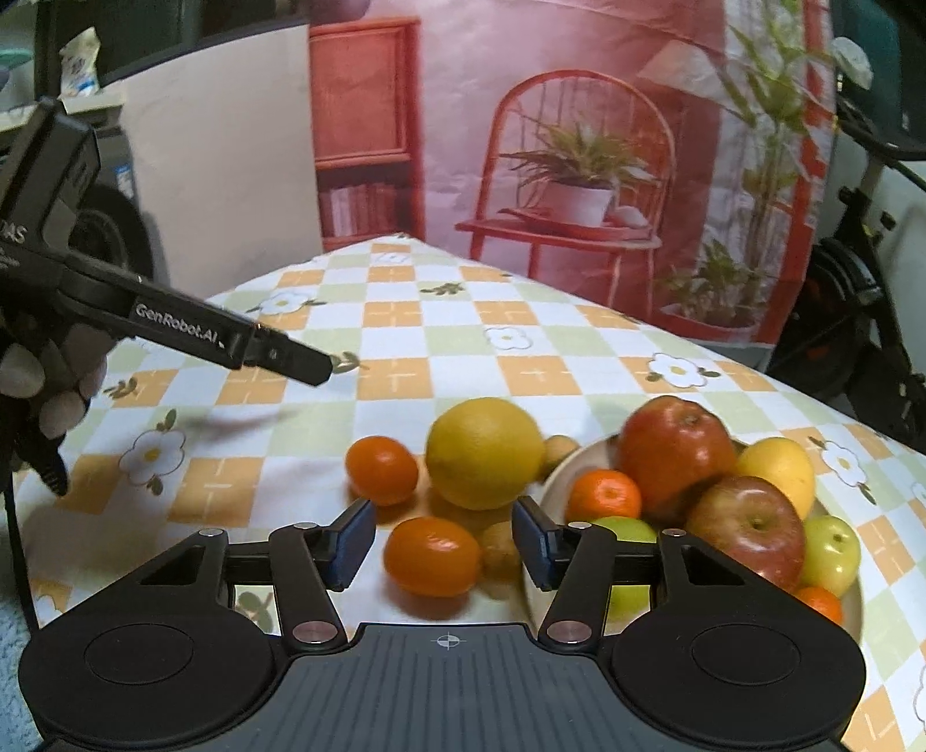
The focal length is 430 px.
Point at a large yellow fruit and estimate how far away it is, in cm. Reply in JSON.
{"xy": [484, 452], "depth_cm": 19.0}
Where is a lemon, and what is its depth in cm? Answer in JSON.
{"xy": [779, 469], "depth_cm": 16.7}
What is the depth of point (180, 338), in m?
0.135
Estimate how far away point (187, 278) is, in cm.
111.1
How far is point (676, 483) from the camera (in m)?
0.179
